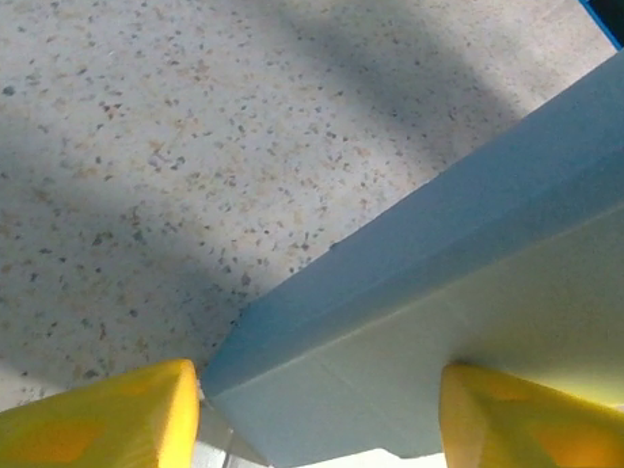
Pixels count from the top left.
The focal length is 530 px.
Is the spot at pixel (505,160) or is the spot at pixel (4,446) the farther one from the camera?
My answer is the spot at pixel (505,160).
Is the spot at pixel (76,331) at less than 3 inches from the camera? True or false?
False
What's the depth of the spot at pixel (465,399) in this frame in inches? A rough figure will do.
Roughly 3 inches from the viewpoint.
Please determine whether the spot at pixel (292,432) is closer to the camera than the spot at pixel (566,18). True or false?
True
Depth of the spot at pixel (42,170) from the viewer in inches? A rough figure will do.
Depth: 6 inches.
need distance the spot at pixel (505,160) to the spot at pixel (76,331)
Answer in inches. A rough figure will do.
I get 4 inches.
